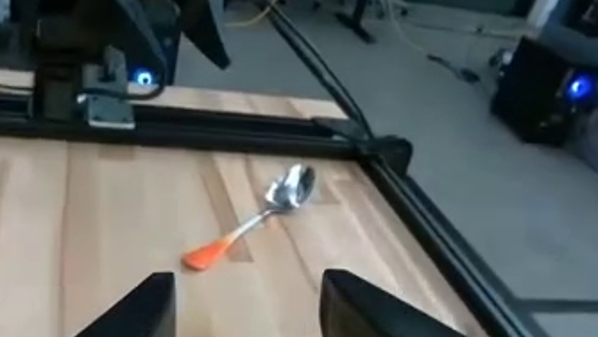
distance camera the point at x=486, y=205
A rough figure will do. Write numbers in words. two hundred seventy-eight centimetres
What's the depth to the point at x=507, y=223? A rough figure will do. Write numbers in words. two hundred sixty-seven centimetres
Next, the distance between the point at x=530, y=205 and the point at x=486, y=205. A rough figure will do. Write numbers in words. twenty-six centimetres
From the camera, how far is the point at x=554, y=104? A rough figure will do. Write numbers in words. three hundred forty-six centimetres
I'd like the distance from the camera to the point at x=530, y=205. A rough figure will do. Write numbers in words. two hundred eighty-nine centimetres
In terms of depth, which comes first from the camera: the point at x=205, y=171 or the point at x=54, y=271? the point at x=54, y=271
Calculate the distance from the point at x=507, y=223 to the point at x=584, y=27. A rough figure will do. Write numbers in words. one hundred sixty-five centimetres
